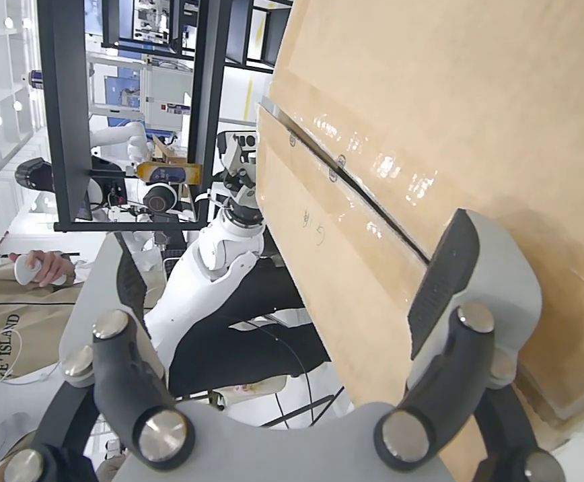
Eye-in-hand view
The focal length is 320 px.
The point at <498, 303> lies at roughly 0.076 metres from the camera.
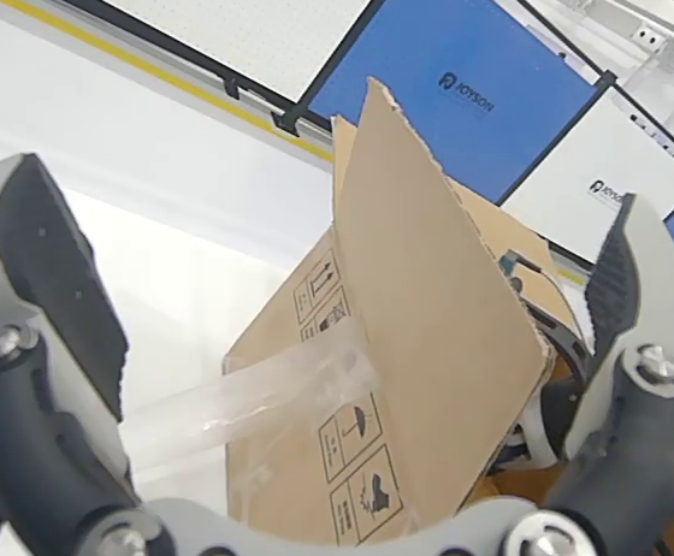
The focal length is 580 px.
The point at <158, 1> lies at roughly 2.115 metres from the camera.
